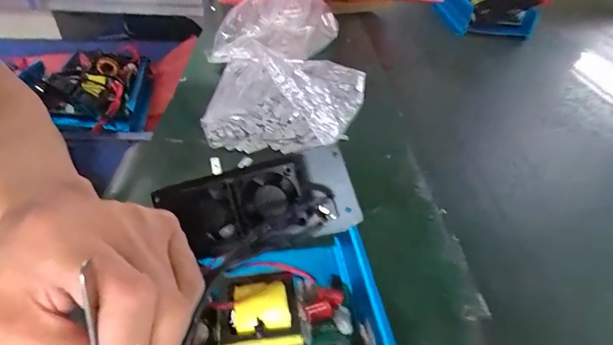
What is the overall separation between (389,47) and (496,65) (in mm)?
242

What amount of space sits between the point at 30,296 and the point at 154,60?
0.888 meters

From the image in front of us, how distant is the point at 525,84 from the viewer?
897mm

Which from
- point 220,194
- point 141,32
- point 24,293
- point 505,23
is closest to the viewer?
point 24,293

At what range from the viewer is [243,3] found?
53.1 centimetres

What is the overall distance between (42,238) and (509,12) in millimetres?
799

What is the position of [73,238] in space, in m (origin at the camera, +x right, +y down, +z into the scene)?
(-0.086, 0.024, 0.140)

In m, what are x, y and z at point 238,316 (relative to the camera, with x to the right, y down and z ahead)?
(-0.037, 0.077, 0.204)

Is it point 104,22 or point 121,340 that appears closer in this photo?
point 121,340

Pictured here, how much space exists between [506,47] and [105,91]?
780 mm

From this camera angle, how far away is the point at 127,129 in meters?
0.667

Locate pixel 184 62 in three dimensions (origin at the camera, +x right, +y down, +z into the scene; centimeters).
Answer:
(-28.0, -25.1, 86.8)

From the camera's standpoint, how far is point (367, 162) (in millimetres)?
432

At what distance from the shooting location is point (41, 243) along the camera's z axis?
0.138 meters

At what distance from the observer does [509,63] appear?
837 millimetres

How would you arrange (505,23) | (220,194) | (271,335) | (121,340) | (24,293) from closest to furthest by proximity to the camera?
(121,340)
(24,293)
(271,335)
(220,194)
(505,23)

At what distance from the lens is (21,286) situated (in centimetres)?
15.5

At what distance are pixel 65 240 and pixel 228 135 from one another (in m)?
0.275

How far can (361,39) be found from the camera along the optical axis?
0.657 meters

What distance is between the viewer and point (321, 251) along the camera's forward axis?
0.290 metres

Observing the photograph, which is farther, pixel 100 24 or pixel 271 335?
pixel 100 24

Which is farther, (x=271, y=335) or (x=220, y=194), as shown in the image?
(x=220, y=194)

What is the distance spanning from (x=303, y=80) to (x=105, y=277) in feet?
1.090
